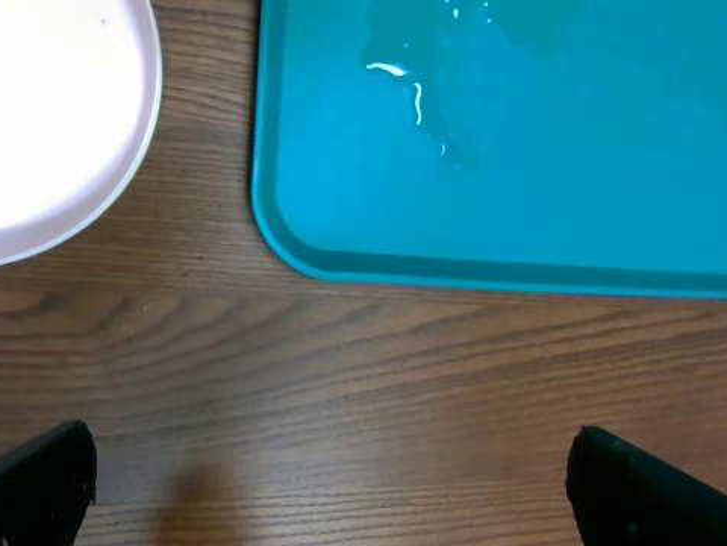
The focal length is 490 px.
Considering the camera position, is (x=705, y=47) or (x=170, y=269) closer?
(x=170, y=269)

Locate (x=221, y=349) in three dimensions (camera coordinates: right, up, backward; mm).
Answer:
(-80, -43, -272)

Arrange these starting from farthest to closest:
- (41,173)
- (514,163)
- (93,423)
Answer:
(514,163) → (93,423) → (41,173)

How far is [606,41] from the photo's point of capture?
31.3cm

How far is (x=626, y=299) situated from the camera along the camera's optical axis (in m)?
0.35

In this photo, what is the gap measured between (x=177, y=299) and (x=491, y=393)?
20.6cm

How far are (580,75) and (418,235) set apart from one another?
14.3 cm

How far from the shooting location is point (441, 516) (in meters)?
0.33

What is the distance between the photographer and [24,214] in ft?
0.75

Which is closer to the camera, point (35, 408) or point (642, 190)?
point (35, 408)

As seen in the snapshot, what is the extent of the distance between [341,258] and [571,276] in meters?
0.15

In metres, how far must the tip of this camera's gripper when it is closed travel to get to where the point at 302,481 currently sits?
0.23

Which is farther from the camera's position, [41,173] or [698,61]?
[698,61]

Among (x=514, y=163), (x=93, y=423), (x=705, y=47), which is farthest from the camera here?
(x=705, y=47)

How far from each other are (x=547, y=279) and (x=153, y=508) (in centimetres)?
27.1

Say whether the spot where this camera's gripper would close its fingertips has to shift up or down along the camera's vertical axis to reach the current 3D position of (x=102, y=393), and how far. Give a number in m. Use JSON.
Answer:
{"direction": "down", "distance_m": 0.031}

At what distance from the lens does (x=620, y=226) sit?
1.097ft

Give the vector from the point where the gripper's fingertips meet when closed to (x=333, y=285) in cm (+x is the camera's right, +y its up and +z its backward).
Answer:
(-1.0, 2.6, -19.1)

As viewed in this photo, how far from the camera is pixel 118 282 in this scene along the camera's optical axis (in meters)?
0.25

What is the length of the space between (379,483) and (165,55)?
0.909 feet

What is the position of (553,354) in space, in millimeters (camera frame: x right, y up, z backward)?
(126, -54, -336)

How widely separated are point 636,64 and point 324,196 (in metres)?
0.22

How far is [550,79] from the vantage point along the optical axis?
306 mm

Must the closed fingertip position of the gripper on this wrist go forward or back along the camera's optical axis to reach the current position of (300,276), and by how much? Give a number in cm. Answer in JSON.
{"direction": "forward", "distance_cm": 18.5}

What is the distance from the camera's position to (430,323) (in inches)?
12.12

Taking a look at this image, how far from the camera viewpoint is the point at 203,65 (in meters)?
0.25

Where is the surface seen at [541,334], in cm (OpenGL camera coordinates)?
(11.6, -4.0, -33.1)
